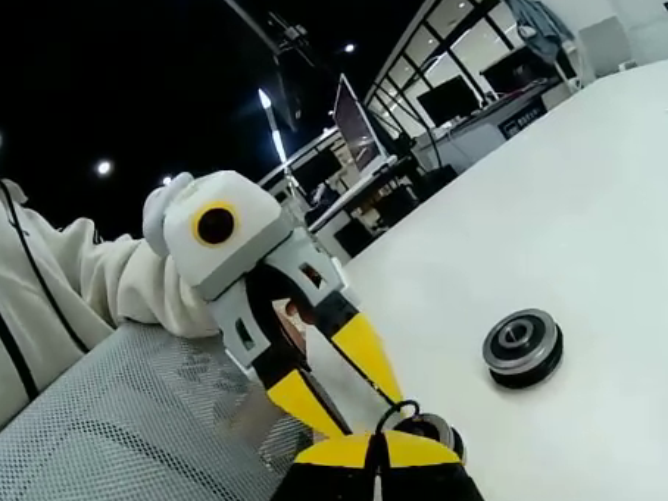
How far into the scene is point 533,356, counting from the camera in centimetres? A rough figure will do. Digits only.
11
Distance from camera to point 626,390: does it exceed 16 centimeters? Reply YES or NO.
NO
checking depth order, point 608,122 or point 470,459 nearer the camera?
point 470,459
I need to know which is nearer the camera, point 486,193 or point 474,219.
point 474,219
Tell me how far into the scene point 308,282 sits, measured from the camera. I need it in centimetres. A rough figure will do. Digits only.
17
Find the real distance, not the image one, between point 474,219 and point 308,282. I need it in centimetres. A rough figure will do. Digits only.
27
What's the distance between point 470,459 and point 533,356 in centimetres? A rough figure will do. Digits only.
6
